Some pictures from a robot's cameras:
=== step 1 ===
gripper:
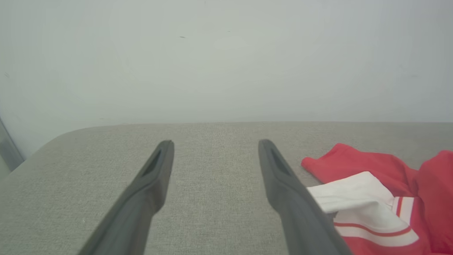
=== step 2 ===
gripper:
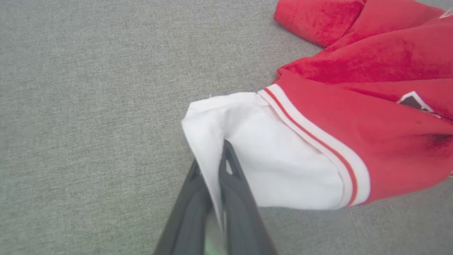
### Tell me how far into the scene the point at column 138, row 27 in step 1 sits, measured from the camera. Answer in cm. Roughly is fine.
~53 cm

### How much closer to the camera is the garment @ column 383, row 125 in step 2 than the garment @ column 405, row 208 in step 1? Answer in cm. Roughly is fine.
10 cm

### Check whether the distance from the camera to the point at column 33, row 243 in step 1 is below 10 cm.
no

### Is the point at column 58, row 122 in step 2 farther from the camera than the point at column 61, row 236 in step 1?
no

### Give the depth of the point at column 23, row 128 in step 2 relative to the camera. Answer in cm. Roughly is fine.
~15 cm

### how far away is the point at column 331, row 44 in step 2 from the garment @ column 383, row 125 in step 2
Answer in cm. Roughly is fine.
~10 cm

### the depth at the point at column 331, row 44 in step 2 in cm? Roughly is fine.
~21 cm

